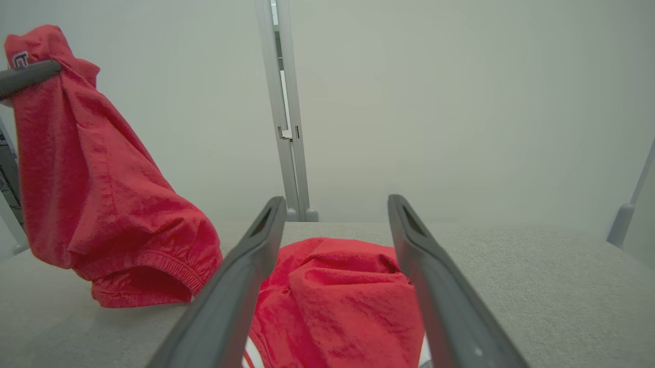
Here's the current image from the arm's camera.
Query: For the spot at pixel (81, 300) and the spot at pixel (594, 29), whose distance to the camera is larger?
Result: The spot at pixel (594, 29).
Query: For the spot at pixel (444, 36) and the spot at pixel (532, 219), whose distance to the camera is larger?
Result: The spot at pixel (532, 219).
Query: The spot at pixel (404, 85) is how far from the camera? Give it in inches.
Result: Roughly 25.3 inches.
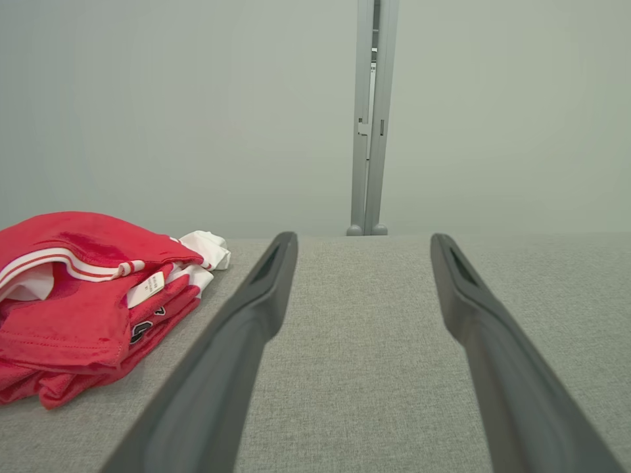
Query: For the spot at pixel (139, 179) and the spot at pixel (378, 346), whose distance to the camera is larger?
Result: The spot at pixel (139, 179).
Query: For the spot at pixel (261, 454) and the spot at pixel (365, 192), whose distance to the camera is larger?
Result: The spot at pixel (365, 192).
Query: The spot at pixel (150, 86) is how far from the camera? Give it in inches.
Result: Roughly 25.9 inches.
